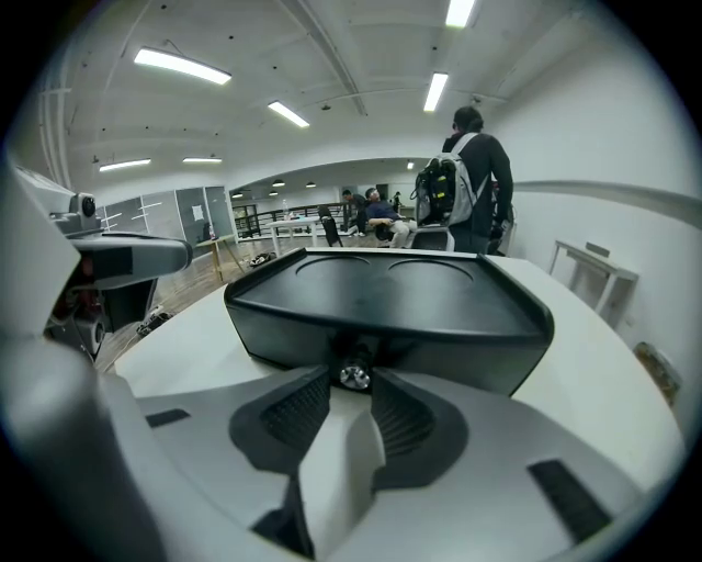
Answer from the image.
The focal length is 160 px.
Given the spot at (257, 203) and the spot at (429, 217), the farther one from the lens is the spot at (257, 203).
Given the spot at (317, 133) and the spot at (352, 372), the farther one from the lens is the spot at (317, 133).
Given the spot at (409, 149) and the spot at (355, 395), the farther one from the lens is the spot at (409, 149).
The estimated distance from the spot at (352, 372) to the spot at (429, 217) is 104.4 cm.
